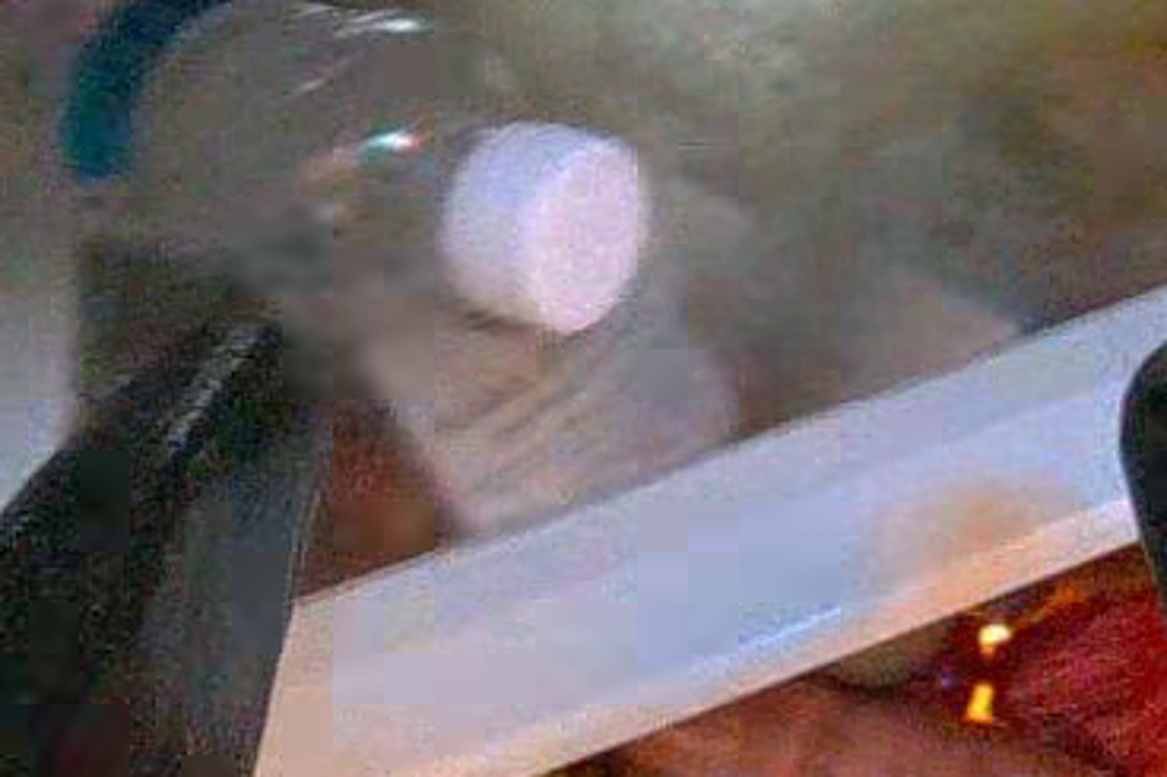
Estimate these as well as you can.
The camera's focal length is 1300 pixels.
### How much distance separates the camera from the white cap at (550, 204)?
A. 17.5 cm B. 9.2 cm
A

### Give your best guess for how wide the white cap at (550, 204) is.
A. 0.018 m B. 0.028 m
B

